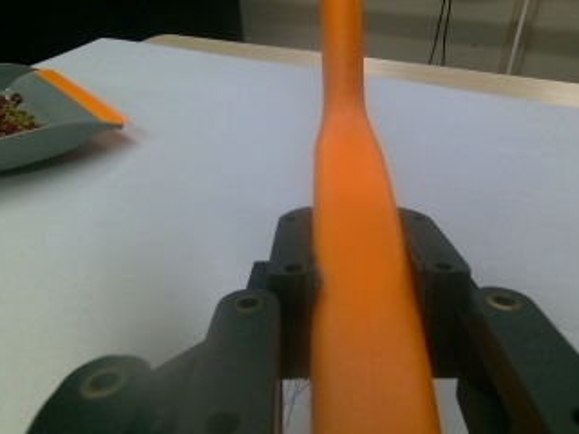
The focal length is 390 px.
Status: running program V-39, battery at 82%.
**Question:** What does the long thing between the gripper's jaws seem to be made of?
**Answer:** Smooth plastic

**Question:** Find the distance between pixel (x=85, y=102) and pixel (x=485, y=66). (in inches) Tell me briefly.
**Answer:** ~51.5 in

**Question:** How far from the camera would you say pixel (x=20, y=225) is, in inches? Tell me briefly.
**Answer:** Around 10.1 in.

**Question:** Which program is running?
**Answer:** The program running is V-39.

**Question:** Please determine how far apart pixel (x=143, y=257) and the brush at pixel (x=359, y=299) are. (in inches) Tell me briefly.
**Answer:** Looks like 6.7 in.

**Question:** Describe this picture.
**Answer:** A dark gripper holds a smooth orange handle over a white tabletop, with a grey scoop of small red and green bits off to the left.

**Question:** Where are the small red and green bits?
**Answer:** They are in the grey scoop on the left side of the table.

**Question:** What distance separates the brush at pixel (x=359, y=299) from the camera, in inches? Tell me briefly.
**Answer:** Depth: 3.2 in.

